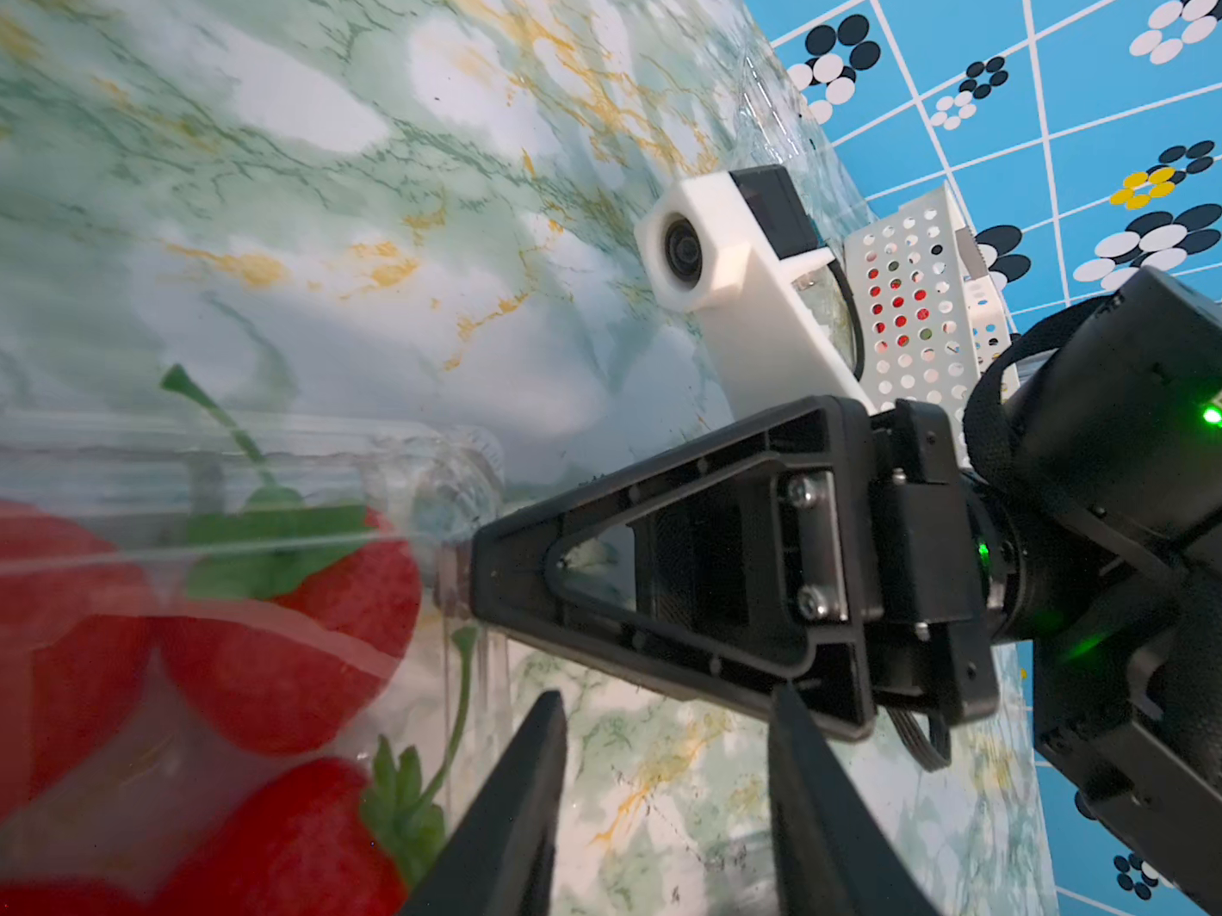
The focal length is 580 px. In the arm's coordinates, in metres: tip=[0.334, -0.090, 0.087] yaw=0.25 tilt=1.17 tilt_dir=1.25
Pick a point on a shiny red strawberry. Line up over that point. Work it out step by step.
Shiny red strawberry: pixel (69, 909)
Spot straight below the gripper: (408, 704)
Error right in the picture ≈ -0.055 m
Error up in the picture ≈ -0.022 m
Picture right, in the arm's axes = (cos(yaw), sin(yaw)) = (cos(0.25), sin(0.25)) = (0.969, 0.247)
Picture up, in the arm's axes = (-sin(yaw), cos(yaw)) = (-0.247, 0.969)
Move = error right · picture right + error up · picture up = -0.055 · (0.969, 0.247) + (-0.022) · (-0.247, 0.969) = (-0.048, -0.035) m
Goal = tip + move = (0.334, -0.090) + (-0.048, -0.035) = (0.286, -0.125) m
Length of the move = √((-0.048)² + (-0.035)²) = 0.059 m
Lined up to begin with (within 0.02 m)? 0.059 ≥ 0.02, so no
